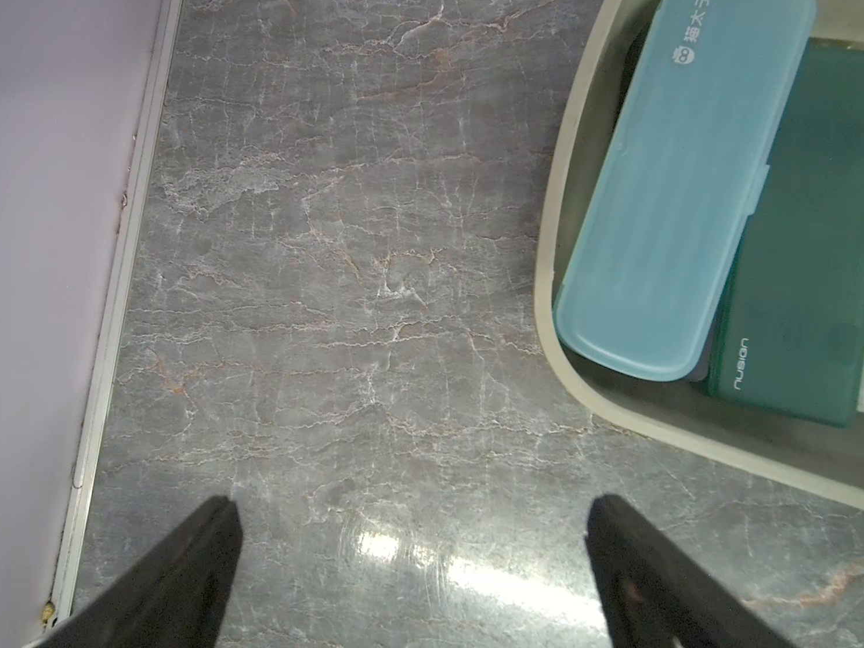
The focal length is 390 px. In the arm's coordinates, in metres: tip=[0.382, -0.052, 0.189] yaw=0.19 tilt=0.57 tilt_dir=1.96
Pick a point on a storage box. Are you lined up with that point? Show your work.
Storage box: at (547, 240)
Where the gripper would land: (438, 397)
Gap right in the picture ≈ 0.062 m
Gap up in the picture ≈ 0.087 m
Picture right, in the arm's axes = (cos(yaw), sin(yaw)) = (cos(0.19), sin(0.19)) = (0.982, 0.189)
Picture up, in the arm's axes = (-sin(yaw), cos(yaw)) = (-0.189, 0.982)
Move = gap right · picture right + gap up · picture up = 0.062 · (0.982, 0.189) + 0.087 · (-0.189, 0.982) = (0.044, 0.097) m
New position = tip + move = (0.382, -0.052) + (0.044, 0.097) = (0.426, 0.045) m
Length of the move = √(0.044² + 0.097²) = 0.107 m
Lined up (within 0.02 m)? 0.107 ≥ 0.02, so no
